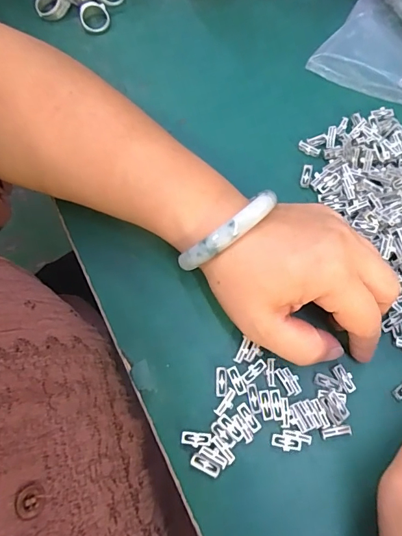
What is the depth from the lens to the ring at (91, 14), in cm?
34.1
